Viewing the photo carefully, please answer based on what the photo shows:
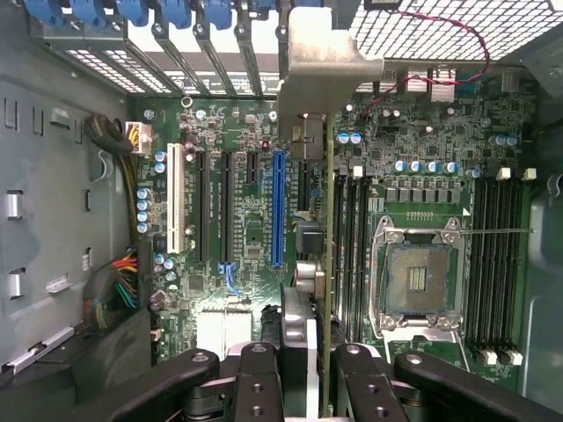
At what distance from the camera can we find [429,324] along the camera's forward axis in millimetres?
281

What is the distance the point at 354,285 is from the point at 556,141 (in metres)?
0.186

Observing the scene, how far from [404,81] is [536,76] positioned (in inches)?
3.28

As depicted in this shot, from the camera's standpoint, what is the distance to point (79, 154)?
0.215 metres

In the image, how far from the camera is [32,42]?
6.75 inches

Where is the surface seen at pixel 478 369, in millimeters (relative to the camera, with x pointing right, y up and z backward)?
(167, -131, -289)

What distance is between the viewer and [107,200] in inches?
9.89

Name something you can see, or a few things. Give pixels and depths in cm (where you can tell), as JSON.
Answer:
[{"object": "gpu", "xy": [327, 220]}, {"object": "green motherboard", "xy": [246, 228], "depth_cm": 28.3}, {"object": "empty CPU socket", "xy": [418, 277], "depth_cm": 28.4}]

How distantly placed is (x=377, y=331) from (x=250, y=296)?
0.359 ft

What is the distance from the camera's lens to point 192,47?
18.2cm

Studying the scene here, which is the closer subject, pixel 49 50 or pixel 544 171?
pixel 49 50

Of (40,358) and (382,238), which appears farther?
(382,238)

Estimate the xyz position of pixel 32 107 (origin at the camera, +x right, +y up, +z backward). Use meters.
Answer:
(-0.126, 0.054, -0.173)

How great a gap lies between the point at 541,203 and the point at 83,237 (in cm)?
33.9

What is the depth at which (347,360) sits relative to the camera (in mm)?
100

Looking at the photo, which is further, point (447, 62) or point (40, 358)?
point (447, 62)

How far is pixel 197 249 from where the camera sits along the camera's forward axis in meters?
0.281

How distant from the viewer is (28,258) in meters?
0.174
